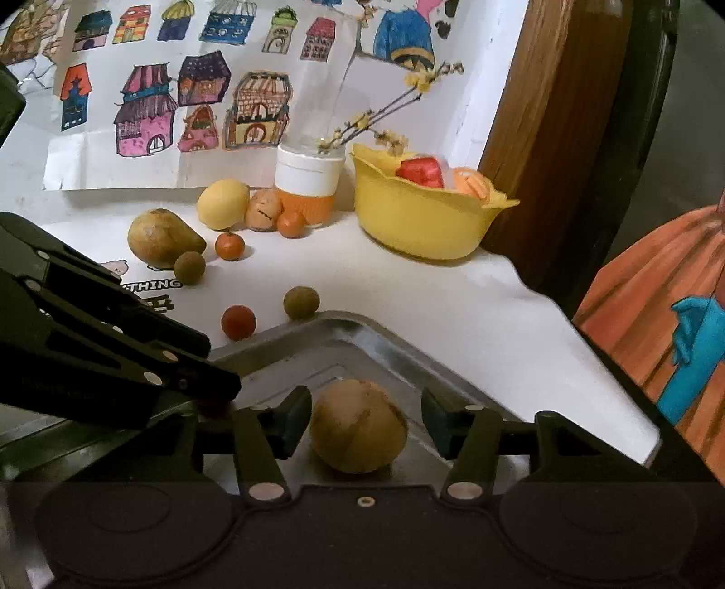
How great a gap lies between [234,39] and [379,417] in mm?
395

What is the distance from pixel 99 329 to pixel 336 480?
129 millimetres

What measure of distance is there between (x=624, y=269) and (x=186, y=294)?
642mm

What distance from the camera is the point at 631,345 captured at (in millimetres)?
465

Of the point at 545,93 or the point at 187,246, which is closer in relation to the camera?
the point at 187,246

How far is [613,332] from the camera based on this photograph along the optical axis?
49.8cm

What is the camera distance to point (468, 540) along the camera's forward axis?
1.65 inches

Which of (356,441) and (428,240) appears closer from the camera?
(356,441)

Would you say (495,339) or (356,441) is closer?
(356,441)

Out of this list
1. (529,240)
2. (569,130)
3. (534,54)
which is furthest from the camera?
(529,240)

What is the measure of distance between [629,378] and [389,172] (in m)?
0.552

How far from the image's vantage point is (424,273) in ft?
1.232

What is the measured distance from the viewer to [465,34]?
36.9 centimetres

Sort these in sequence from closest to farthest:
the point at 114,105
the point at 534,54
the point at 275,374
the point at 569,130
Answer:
the point at 275,374, the point at 114,105, the point at 534,54, the point at 569,130

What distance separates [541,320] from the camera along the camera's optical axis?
0.351 m

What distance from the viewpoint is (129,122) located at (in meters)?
0.263

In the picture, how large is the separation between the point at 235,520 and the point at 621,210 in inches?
25.64

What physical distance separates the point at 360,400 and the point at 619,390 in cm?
30.8

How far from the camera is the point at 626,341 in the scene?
0.473 m

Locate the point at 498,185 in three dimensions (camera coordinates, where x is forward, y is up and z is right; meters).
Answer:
(0.442, 0.182, 0.193)

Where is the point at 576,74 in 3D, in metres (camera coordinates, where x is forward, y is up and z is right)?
(0.329, 0.345, 0.308)

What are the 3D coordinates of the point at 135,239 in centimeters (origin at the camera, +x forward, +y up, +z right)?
(23.4, 5.9, -19.6)

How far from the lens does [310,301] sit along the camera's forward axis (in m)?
0.250
